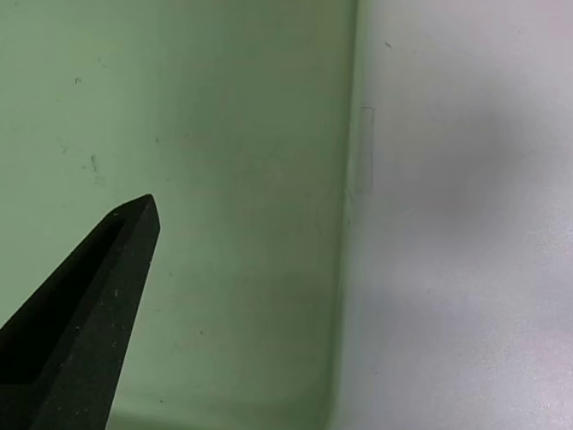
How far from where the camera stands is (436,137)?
196 mm

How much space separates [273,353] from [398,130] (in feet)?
0.32

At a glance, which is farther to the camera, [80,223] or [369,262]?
[80,223]

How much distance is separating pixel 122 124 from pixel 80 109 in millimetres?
19

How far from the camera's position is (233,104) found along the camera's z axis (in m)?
0.21

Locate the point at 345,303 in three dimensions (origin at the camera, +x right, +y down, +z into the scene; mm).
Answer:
(23, 34, 210)

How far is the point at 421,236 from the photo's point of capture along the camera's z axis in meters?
0.20

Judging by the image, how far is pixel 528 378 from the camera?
19.4 cm

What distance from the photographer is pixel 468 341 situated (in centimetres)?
19.9

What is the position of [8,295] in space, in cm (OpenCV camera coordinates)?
(-12.2, 3.6, 25.0)

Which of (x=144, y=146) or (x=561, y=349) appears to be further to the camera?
(x=144, y=146)

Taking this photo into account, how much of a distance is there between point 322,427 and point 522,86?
14.7cm

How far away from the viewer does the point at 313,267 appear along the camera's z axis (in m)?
0.21

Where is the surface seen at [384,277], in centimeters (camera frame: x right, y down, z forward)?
(3.7, 2.4, 20.5)

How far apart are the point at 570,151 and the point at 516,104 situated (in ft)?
0.08

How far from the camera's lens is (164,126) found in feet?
0.73

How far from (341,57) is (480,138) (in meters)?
0.06

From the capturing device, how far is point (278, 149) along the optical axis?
0.21 metres

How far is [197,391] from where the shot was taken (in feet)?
0.76

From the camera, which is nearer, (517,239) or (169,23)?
(517,239)
